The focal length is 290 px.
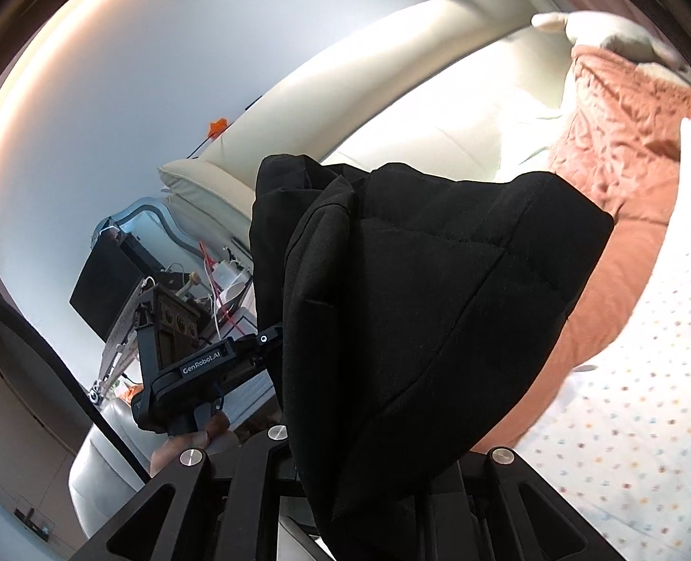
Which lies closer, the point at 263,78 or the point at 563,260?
the point at 563,260

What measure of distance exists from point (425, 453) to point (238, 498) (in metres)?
0.050

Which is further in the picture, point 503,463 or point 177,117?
point 177,117

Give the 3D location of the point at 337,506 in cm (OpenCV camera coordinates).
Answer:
(-0.2, 6.5, 6.9)

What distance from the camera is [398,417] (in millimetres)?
68

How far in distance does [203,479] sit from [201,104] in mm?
1033

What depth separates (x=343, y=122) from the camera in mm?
760

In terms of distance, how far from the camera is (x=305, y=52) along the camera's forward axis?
0.775 metres

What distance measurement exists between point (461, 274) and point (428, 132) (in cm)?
85.2

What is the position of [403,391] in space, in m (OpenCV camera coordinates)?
(0.014, 0.027, 0.068)

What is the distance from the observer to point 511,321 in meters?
0.066

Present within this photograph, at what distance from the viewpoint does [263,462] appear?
0.232 feet

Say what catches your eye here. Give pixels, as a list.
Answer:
- dotted white quilt (632,431)

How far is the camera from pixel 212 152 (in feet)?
2.315

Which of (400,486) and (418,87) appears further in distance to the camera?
(418,87)

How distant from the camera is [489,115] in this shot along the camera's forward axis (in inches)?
30.72

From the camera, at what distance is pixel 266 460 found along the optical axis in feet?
0.235

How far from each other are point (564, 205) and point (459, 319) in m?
0.045
